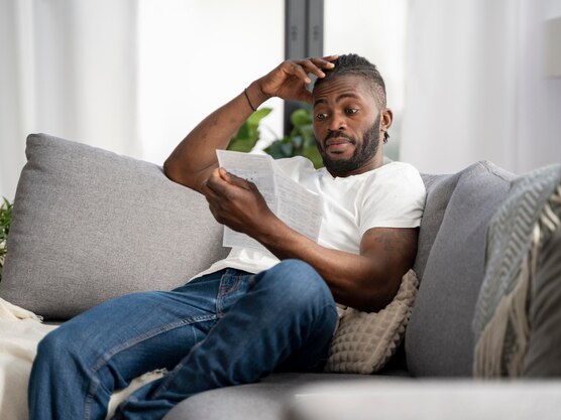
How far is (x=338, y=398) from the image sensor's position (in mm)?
846

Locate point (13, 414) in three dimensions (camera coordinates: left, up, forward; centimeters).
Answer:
(52, -40, 174)

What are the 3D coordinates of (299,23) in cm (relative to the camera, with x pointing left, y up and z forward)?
(-9, 86, 410)

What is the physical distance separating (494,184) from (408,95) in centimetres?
219

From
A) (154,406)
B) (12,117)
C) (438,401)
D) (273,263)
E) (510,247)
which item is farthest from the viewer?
(12,117)

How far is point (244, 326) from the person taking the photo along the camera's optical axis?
1.63m

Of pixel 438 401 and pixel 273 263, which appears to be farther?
pixel 273 263

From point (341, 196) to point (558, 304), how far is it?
41.8 inches

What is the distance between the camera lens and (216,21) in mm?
4031

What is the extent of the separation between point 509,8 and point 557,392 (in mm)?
3308

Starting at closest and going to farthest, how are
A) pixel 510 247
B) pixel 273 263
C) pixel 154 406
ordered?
1. pixel 510 247
2. pixel 154 406
3. pixel 273 263

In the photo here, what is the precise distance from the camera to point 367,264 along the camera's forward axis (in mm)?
1854

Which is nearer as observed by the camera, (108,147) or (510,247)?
(510,247)

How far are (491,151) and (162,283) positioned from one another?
210cm

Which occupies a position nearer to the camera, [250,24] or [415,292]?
[415,292]

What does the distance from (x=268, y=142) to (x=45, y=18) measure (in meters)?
1.12

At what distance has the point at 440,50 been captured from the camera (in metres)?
3.93

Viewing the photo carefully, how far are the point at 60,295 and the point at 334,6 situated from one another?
230cm

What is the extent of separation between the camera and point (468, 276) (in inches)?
63.6

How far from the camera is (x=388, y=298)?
188 centimetres

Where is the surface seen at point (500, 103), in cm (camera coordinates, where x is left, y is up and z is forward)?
(-97, 47, 394)

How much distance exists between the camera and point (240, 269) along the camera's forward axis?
206 centimetres

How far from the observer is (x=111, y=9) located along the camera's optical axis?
3818 mm
